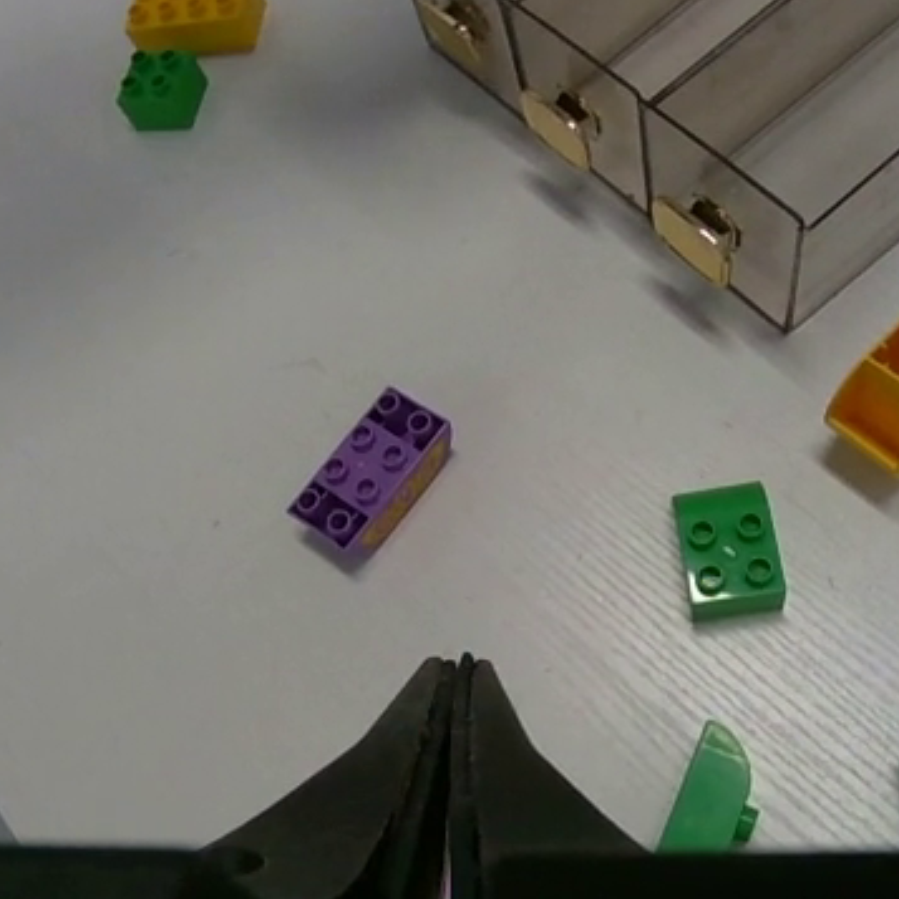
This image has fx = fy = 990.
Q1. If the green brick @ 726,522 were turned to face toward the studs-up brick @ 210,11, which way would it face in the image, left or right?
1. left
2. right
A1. 1. left

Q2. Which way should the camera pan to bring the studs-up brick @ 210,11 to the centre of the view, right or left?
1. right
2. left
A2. 2. left

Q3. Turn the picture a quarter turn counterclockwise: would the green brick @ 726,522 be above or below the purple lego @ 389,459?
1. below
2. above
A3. 2. above

